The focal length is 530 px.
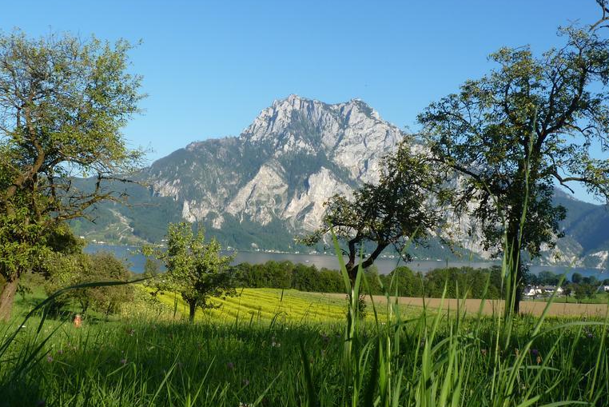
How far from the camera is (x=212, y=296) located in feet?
129

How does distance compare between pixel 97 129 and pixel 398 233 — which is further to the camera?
pixel 398 233

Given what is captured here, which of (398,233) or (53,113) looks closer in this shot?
(53,113)

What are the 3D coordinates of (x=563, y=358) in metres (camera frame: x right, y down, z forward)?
(1.23, 0.73, 2.55)

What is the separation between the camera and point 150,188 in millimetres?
23721

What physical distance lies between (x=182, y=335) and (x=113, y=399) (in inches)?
128

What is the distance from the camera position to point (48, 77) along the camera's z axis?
2406cm

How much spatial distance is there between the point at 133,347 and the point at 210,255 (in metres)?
34.5

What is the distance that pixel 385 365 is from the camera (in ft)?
4.98

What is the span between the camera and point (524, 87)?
27.1 m

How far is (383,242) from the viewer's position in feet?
99.6

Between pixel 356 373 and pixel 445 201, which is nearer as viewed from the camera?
pixel 356 373

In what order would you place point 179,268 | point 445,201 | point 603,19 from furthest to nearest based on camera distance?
point 179,268, point 445,201, point 603,19

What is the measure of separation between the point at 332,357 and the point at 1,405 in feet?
7.18

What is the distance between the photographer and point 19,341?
4.62m

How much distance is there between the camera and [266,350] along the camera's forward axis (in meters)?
4.77

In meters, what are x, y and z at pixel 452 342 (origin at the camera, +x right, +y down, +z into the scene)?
(0.39, 0.37, 1.42)

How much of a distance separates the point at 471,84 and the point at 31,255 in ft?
75.9

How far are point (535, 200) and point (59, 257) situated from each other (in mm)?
23416

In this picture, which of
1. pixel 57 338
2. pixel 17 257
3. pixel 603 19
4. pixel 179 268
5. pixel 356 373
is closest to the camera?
pixel 356 373

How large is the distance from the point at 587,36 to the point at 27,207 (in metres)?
27.3

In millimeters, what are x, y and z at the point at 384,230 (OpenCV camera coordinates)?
(4749, 1596, 31531)

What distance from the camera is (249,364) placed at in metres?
4.05
